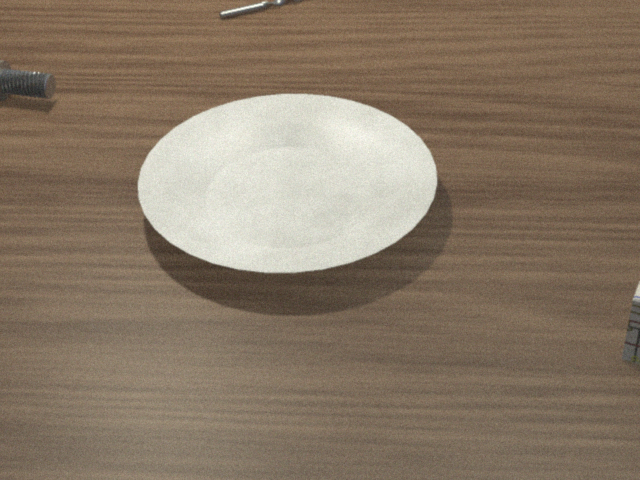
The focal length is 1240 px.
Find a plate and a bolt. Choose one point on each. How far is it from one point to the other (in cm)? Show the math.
Plate: at (287, 183), depth ≈ 68.9 cm
Bolt: at (25, 83), depth ≈ 75.1 cm
Gap across the image ≈ 17.2 cm
Depth gap = 75.1 − 68.9 = 6.2 cm
Total distance = √(gap across the image² + depth gap²) = √(17.2² + 6.2²) = 18.3 cm
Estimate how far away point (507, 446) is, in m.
0.54
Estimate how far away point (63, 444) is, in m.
0.55
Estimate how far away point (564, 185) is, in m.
0.69
